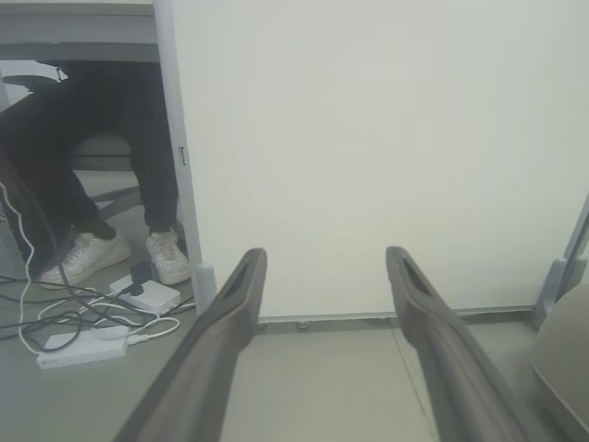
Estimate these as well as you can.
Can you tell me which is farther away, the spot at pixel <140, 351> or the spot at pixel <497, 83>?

the spot at pixel <140, 351>

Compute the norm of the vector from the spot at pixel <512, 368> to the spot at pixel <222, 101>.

roughly 37 in

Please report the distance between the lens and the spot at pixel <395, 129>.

roughly 24 in

